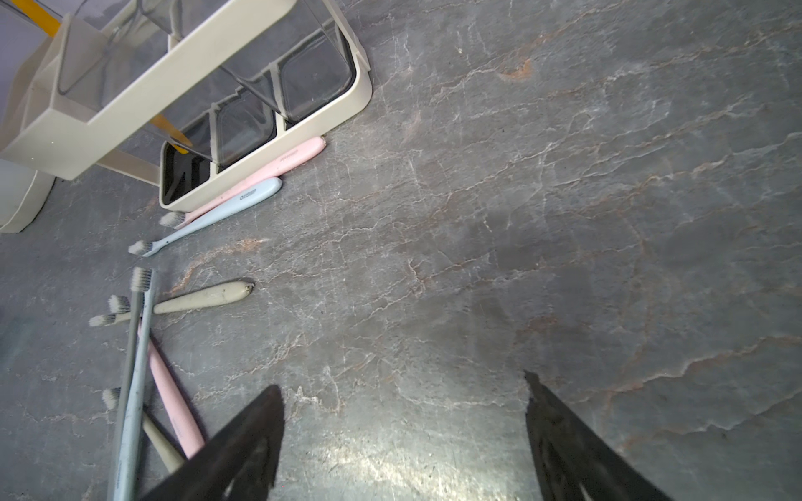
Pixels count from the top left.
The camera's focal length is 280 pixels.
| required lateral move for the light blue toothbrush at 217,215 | left |
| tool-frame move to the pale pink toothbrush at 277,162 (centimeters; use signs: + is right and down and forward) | [-10.9, -3.9, +17.9] |
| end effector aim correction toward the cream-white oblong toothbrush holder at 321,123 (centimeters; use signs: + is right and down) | [-6.7, -6.8] |
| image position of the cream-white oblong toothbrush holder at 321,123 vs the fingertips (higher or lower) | higher |
